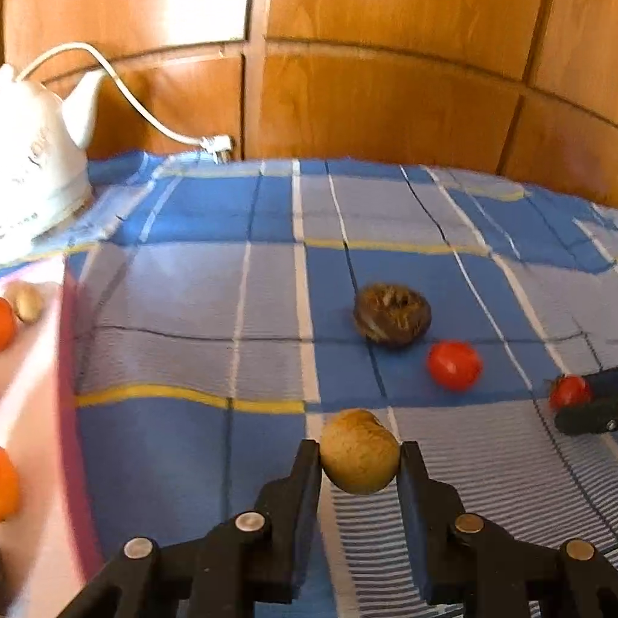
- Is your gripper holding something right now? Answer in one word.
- Yes
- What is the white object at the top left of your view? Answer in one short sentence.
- It is a white teapot or kettle with a spout.
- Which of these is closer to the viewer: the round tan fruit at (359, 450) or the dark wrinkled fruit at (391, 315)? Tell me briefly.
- The round tan fruit is nearer.
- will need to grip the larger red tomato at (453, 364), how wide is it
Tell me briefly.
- Around 3.1 cm across.
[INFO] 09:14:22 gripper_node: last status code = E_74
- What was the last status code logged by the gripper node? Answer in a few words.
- The code was E_74.
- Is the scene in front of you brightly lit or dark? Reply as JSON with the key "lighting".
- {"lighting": "brightly lit"}
